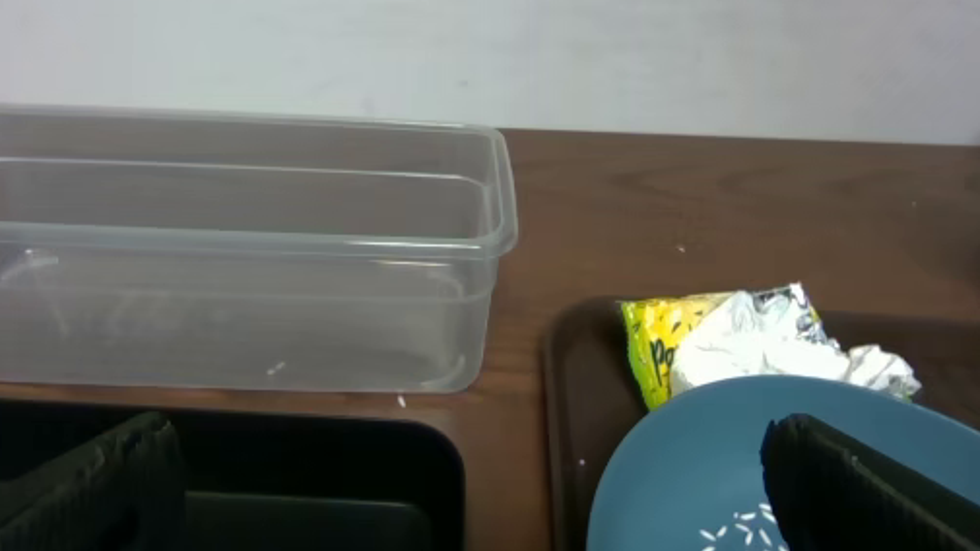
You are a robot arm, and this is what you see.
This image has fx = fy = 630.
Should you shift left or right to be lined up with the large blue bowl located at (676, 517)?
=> right
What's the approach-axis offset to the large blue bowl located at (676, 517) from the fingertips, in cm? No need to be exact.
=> 10
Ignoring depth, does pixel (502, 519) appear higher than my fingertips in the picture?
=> no
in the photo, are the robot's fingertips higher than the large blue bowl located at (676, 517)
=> yes
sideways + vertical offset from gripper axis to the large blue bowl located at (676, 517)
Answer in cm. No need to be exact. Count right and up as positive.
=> 8, -14
